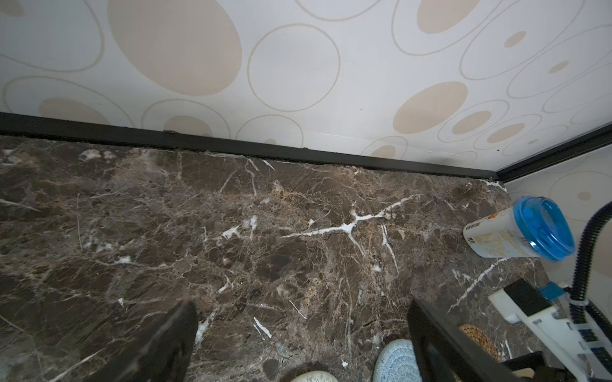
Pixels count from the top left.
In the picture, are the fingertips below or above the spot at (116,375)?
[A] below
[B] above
[B]
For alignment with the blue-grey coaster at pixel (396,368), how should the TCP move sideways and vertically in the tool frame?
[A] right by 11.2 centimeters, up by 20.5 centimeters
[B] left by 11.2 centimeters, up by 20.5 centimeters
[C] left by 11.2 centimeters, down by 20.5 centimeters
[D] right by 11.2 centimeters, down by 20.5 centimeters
[D]
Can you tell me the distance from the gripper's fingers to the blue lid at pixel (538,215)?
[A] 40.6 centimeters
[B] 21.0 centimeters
[A]
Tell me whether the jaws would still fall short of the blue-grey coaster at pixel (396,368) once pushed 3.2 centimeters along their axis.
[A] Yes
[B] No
[A]
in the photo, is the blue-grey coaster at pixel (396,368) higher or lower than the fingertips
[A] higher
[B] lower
[B]
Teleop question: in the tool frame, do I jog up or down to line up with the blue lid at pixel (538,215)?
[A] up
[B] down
[B]
